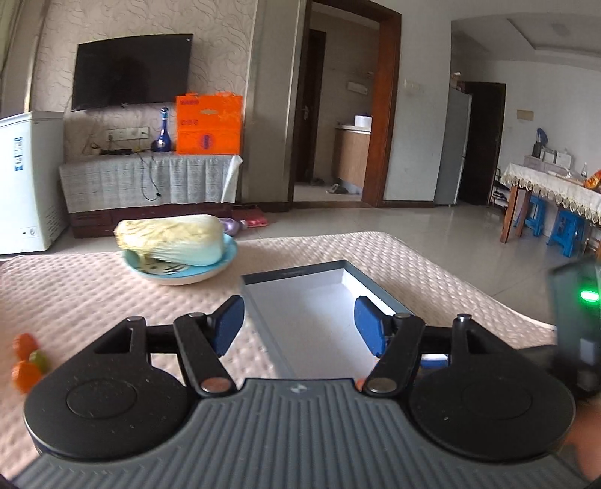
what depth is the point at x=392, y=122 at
The camera is 98 in from the point at x=392, y=122.
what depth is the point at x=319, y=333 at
The camera is 13 in from the point at x=319, y=333.
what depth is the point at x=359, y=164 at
The camera is 126 in from the point at x=359, y=164.
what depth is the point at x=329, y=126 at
The camera is 139 in from the point at x=329, y=126.
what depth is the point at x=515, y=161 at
The camera is 125 in from the point at x=515, y=161.
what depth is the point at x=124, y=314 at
The camera is 13 in from the point at x=124, y=314.
